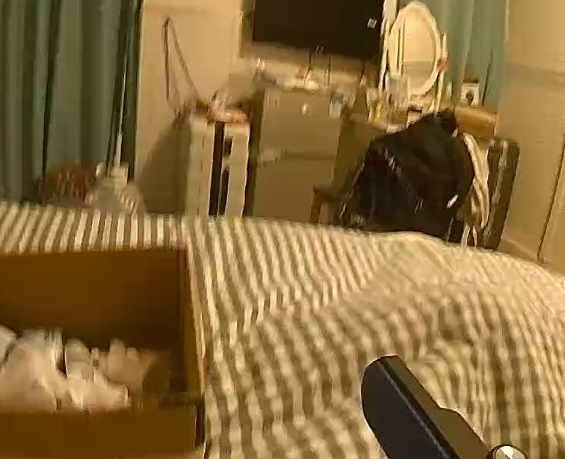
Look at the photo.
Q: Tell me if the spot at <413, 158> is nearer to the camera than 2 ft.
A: no
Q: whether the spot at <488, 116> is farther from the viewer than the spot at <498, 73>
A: no
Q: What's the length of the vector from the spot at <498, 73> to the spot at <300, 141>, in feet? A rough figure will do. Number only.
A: 5
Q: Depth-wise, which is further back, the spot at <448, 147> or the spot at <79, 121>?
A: spot at <79, 121>
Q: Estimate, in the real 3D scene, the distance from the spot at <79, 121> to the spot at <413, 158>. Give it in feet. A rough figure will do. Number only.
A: 6
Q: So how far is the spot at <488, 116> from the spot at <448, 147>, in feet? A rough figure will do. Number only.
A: 4
